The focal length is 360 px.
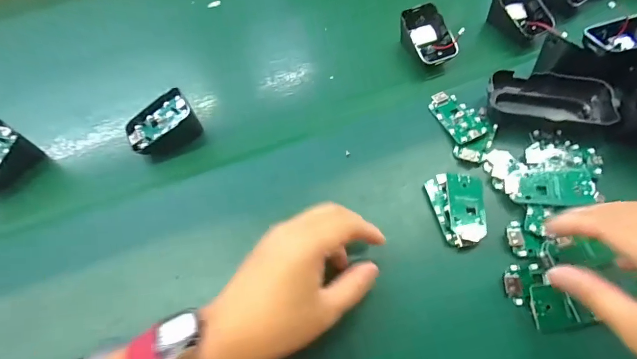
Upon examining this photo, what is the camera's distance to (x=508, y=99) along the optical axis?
1.261ft

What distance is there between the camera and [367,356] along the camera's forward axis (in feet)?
1.100

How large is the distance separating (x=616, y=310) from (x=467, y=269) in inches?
5.17

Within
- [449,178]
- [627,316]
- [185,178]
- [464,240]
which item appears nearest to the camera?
[627,316]

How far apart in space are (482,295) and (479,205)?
0.269 feet

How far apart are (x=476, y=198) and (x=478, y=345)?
127mm

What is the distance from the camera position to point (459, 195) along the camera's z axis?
0.310m

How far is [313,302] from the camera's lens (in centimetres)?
22.2

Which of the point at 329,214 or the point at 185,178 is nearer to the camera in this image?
the point at 329,214

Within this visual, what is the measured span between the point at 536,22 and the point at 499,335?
329 millimetres

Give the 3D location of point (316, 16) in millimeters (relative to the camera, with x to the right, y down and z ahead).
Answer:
(-4, -338, 744)

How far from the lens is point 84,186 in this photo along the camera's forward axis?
0.488 meters

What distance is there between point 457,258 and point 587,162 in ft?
0.470

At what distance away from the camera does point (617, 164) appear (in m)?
0.335

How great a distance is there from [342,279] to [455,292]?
0.485ft

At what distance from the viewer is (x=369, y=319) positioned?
34.9cm

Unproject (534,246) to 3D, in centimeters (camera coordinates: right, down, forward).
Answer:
(17.3, 5.4, 28.9)

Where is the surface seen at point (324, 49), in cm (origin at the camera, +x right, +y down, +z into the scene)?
(1.2, -27.9, 77.0)

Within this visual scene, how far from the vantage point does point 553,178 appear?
30.0cm

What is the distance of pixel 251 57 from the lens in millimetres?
802

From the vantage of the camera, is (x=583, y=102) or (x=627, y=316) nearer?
(x=627, y=316)

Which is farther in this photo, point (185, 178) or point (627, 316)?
point (185, 178)

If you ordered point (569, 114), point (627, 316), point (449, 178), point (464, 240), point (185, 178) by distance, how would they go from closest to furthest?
1. point (627, 316)
2. point (464, 240)
3. point (449, 178)
4. point (569, 114)
5. point (185, 178)
